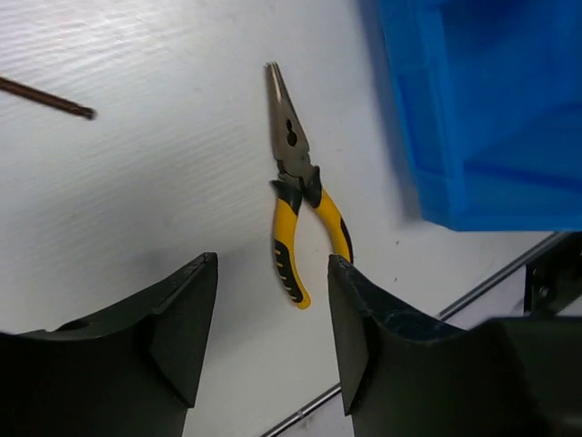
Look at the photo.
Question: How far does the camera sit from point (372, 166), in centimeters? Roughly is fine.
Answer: 27 cm

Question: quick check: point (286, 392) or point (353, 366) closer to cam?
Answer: Point (353, 366)

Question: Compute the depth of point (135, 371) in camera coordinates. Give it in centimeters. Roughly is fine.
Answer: 7 cm

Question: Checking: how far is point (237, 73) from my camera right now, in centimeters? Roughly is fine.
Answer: 21 cm

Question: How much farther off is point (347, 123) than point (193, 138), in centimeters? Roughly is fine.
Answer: 4 cm

